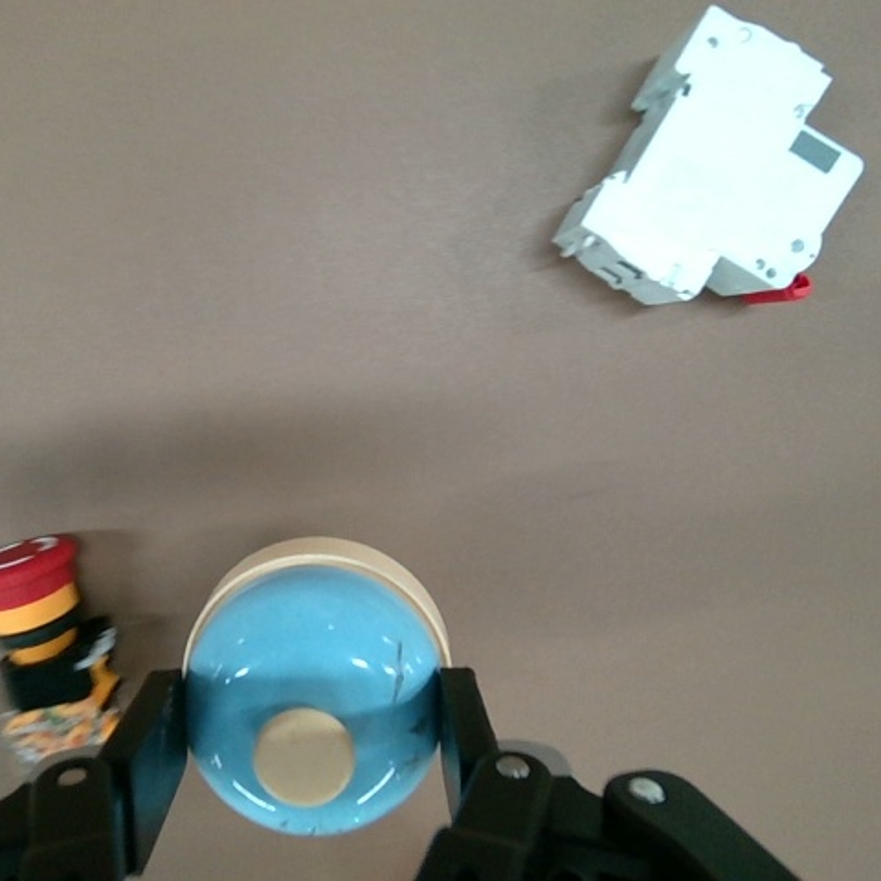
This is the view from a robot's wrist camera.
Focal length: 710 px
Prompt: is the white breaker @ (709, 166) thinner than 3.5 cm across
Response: Nope

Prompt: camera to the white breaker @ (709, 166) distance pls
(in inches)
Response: Approximately 8.4 in.

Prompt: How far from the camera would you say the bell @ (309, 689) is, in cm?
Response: About 13.9 cm from the camera.

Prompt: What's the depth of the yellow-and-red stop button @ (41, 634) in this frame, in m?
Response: 0.240 m, roughly.

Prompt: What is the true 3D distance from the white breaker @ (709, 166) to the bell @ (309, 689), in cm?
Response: It's about 19.1 cm.

